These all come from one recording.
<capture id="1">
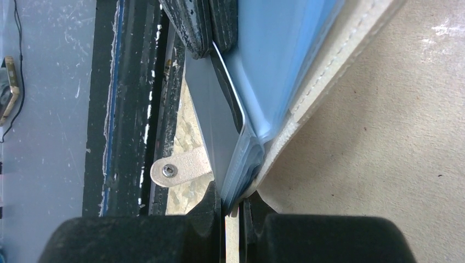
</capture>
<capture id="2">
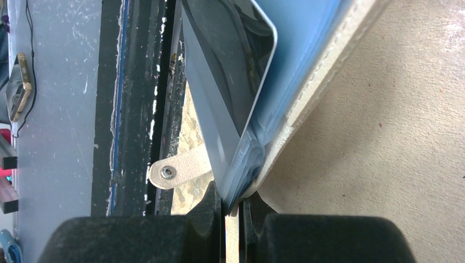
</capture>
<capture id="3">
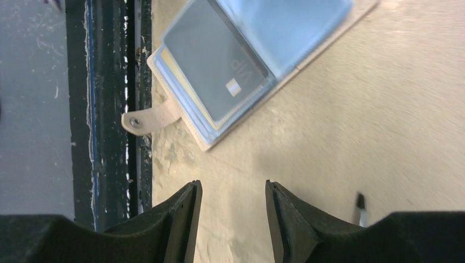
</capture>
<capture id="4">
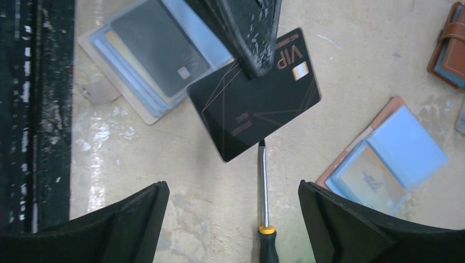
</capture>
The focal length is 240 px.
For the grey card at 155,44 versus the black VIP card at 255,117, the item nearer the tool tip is the black VIP card.
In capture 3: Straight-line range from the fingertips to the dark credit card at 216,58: 0.09 metres.
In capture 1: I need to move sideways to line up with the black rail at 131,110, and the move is 0.10 metres left.
